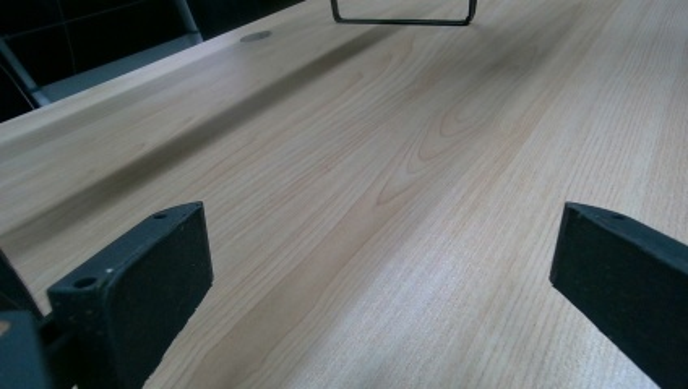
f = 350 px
Prompt: What's the depth to the point at (60, 20)?
Response: Looks like 146.5 cm.

Prompt: Which lies at a shorter distance from the camera: the point at (356, 310) or the point at (328, 49)?
Response: The closer one is the point at (356, 310).

Prompt: I'd like the distance from the camera to the point at (581, 23).
Response: I'd say 34.7 cm.

Prompt: Distance of the point at (70, 107) from the lens?
Response: It's about 39.2 cm away.

